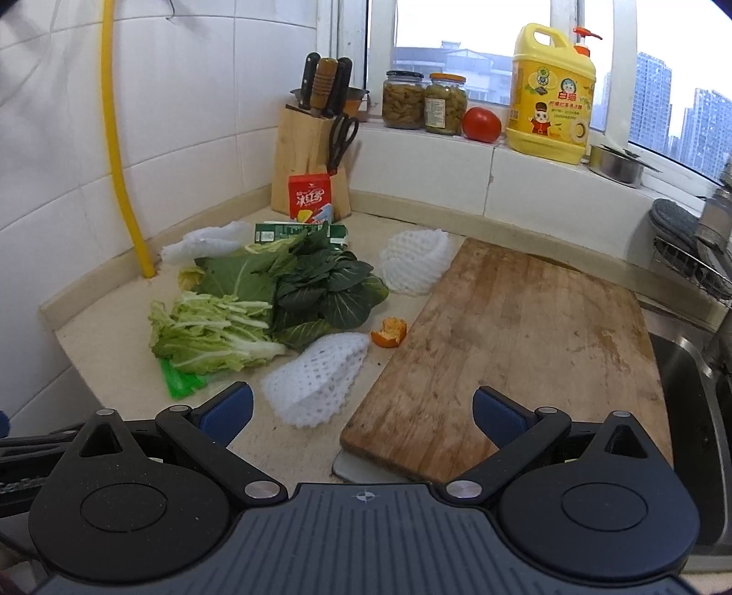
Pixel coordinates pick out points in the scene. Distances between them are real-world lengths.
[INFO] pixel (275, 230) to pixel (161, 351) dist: 23.8 cm
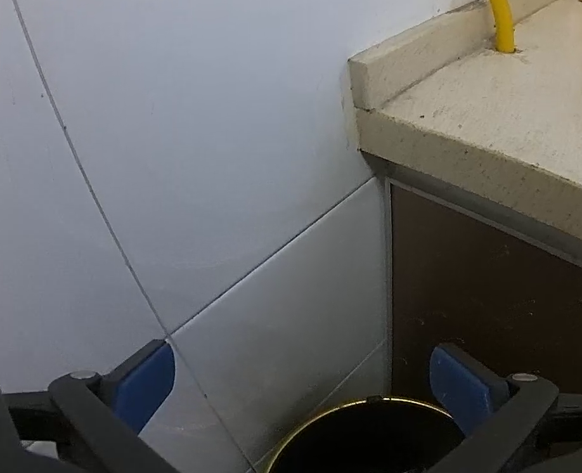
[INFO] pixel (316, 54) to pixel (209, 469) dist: 36.6 cm
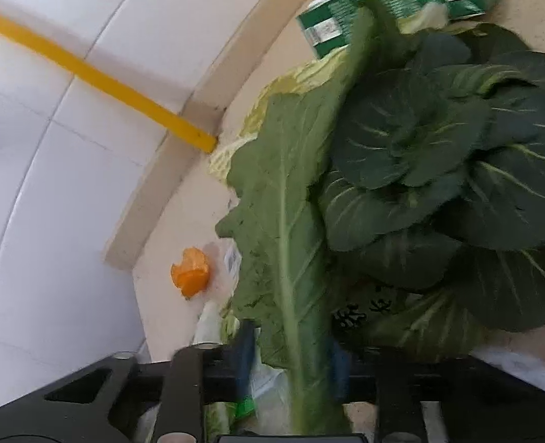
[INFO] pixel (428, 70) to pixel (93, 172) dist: 37.8 cm
